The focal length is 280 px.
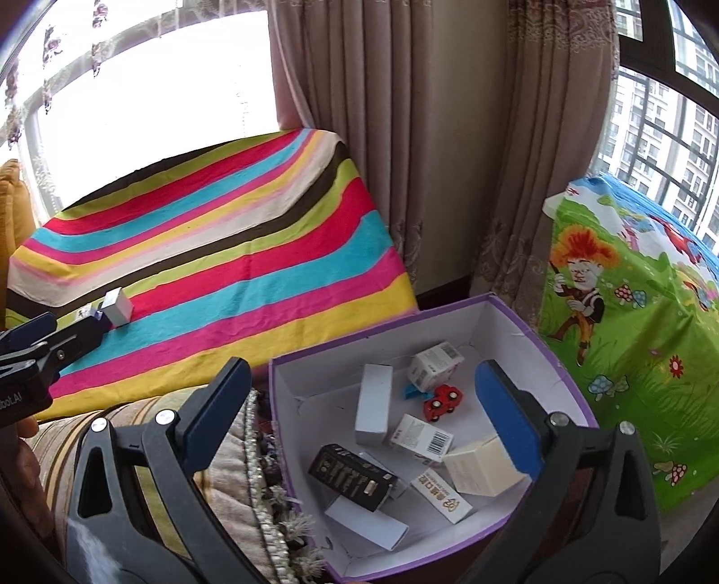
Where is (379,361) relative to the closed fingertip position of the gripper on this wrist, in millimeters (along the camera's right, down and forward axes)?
(19, 69, 221)

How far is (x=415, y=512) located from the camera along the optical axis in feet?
0.748

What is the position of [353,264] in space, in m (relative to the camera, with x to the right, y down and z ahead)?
(-0.015, -0.023, 0.400)

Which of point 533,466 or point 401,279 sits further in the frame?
point 401,279

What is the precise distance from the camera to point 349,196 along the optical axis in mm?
422

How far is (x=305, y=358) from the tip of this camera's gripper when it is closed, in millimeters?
180

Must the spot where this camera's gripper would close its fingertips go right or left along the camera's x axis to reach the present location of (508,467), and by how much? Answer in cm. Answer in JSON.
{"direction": "right", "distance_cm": 11.6}

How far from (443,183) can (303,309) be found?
61.2cm

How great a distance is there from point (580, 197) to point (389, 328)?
47.8 centimetres

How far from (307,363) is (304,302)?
8.4 centimetres

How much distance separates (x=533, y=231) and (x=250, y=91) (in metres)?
0.896

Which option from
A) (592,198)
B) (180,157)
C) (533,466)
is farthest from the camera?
(180,157)

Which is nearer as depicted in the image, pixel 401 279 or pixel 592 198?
pixel 401 279

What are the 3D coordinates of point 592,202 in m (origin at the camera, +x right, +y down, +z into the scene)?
(0.466, -0.160, 0.404)

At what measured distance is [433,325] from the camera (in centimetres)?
34.1

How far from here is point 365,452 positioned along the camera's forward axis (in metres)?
0.289

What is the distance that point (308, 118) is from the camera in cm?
56.9

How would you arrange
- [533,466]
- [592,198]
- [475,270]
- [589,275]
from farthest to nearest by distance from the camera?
[475,270] > [592,198] > [589,275] > [533,466]

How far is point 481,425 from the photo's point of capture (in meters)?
0.311

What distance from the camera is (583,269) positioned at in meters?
0.352

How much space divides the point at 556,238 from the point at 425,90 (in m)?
0.430

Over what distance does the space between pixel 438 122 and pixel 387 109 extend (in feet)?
0.506

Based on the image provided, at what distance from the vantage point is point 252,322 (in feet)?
1.056

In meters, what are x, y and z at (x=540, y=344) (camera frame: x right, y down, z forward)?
(0.213, 0.077, 0.279)

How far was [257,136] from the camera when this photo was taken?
0.636 meters

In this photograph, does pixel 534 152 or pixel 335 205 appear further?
pixel 534 152

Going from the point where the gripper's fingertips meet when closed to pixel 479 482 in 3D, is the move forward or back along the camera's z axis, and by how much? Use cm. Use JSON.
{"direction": "forward", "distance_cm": 4.4}
